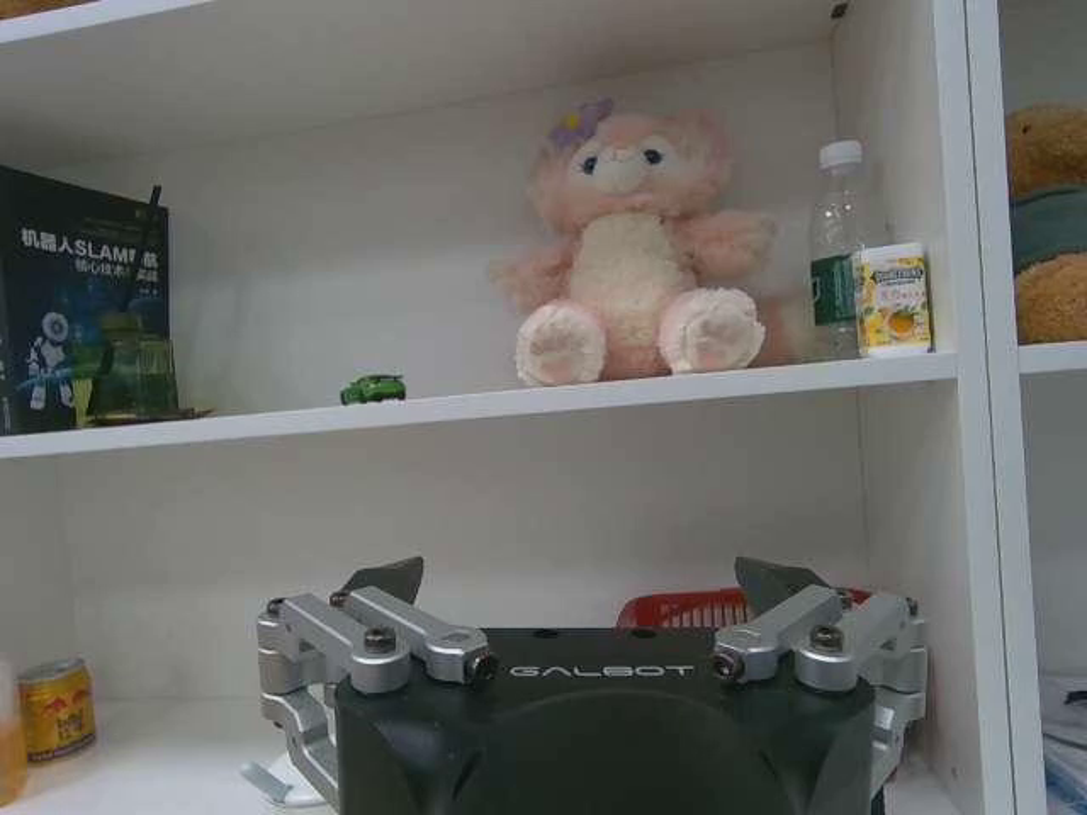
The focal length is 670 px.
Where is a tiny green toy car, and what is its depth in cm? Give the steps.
Pixel: (371, 387)
Edge pixels: (342, 391), (405, 385)
Size in pixels = sqrt((405 - 342)^2 + (391 - 385)^2) = 63 px
Actual size: about 5.6 cm
Distance from the camera = focal length * actual size / size in pixels = 670 * 5.6 / 63 = 59.6 cm
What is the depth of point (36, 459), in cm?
81.7
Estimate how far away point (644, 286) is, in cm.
56.2
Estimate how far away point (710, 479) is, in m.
0.702
